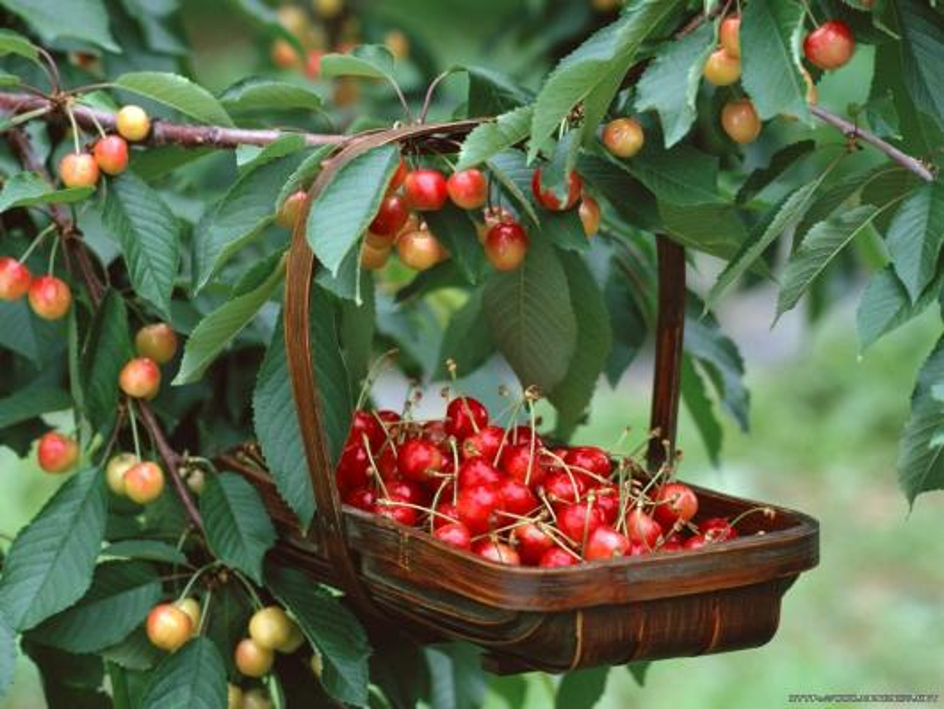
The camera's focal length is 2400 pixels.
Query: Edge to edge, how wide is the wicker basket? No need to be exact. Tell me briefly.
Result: The wicker basket: about 21 cm.
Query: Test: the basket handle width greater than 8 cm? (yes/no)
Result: Yes.
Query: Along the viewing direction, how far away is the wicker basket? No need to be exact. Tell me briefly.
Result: About 103 cm from the camera.
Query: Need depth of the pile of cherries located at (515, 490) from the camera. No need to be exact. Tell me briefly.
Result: 111 cm or so.
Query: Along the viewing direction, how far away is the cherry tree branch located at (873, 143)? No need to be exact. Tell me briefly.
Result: It's 113 cm away.
